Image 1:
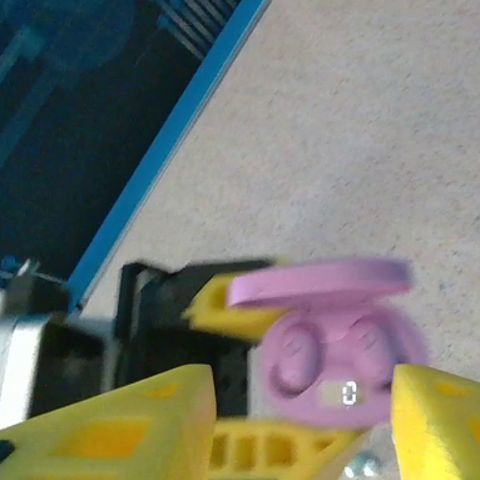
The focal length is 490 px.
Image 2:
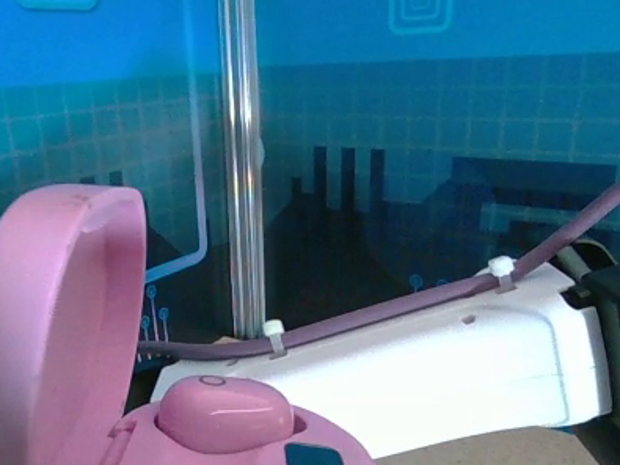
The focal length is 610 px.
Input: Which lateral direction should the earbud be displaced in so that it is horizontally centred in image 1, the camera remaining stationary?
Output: left
